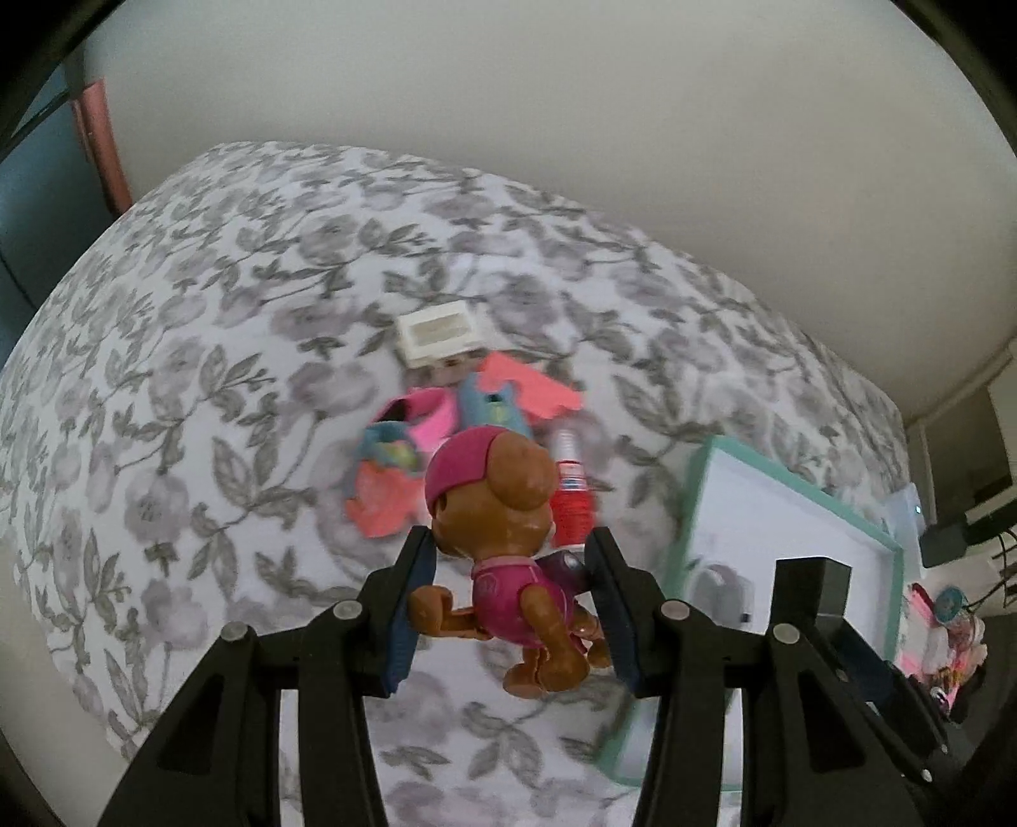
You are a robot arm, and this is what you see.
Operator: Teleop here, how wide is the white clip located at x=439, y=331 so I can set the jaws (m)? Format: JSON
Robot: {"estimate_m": 0.055}
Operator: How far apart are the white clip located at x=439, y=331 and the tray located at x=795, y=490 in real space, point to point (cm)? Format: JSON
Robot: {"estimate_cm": 29.7}
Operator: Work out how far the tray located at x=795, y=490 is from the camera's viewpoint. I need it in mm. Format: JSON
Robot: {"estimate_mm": 247}
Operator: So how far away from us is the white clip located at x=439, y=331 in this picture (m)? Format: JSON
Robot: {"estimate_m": 0.252}
